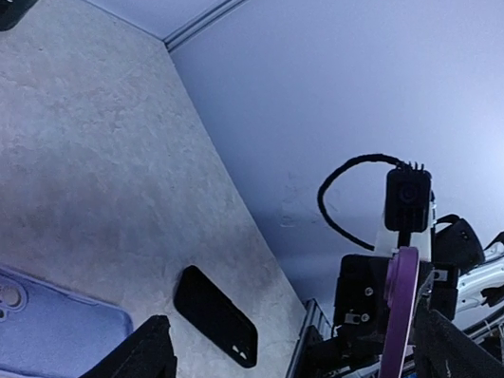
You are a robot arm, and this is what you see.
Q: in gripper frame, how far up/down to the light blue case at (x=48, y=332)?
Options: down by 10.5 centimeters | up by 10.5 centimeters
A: down by 10.5 centimeters
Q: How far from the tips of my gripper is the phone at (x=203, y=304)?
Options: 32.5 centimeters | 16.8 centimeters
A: 32.5 centimeters
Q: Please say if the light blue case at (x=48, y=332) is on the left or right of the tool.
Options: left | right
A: left
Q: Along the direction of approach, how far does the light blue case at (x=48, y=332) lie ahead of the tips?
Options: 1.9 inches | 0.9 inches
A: 1.9 inches
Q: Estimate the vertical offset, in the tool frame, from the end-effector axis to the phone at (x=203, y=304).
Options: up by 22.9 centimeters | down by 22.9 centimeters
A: down by 22.9 centimeters
